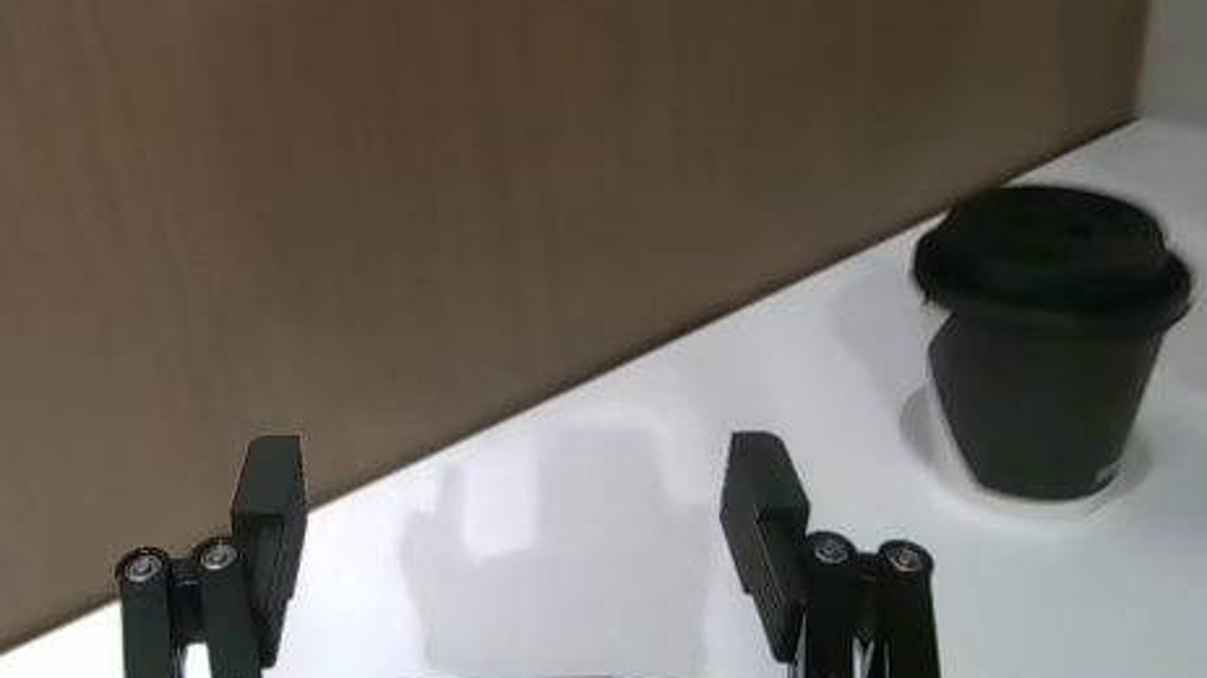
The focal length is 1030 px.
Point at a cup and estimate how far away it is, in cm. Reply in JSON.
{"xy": [1057, 290], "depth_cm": 33.5}
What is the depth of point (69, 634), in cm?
37.3
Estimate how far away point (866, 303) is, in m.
0.542
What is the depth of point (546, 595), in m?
0.369
